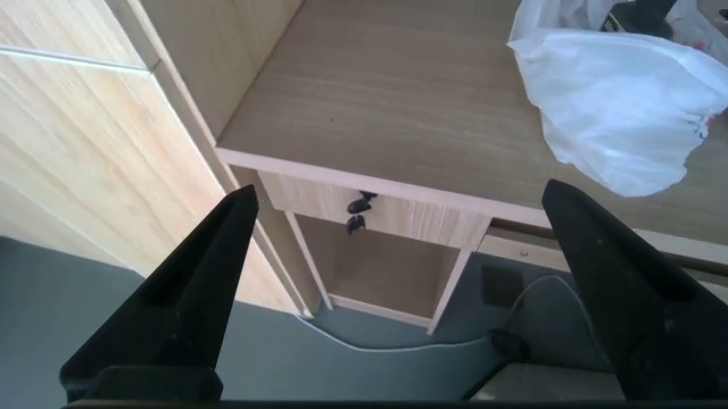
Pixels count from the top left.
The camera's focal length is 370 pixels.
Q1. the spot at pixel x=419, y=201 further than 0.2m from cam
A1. yes

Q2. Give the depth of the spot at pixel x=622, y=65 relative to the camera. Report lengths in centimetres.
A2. 31.2cm

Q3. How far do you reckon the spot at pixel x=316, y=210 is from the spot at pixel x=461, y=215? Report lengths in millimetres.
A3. 198mm

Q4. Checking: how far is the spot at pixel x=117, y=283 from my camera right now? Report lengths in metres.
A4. 1.136m

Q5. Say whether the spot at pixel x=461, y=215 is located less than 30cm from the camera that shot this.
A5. no

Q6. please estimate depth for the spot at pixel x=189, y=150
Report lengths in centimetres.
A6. 41.7cm

